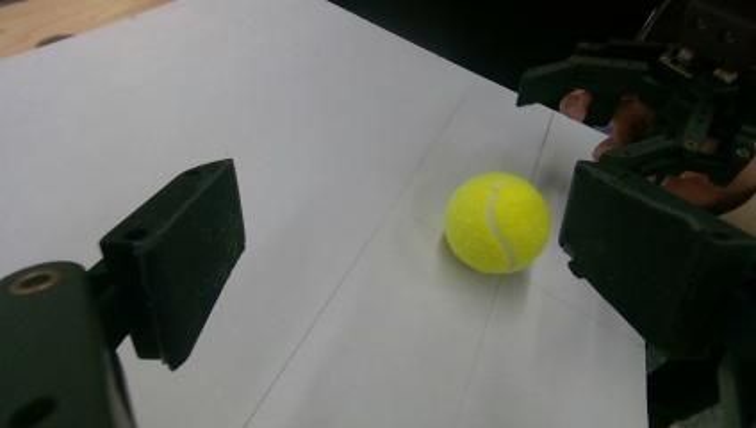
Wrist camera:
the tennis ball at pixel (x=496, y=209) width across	6.2 centimetres
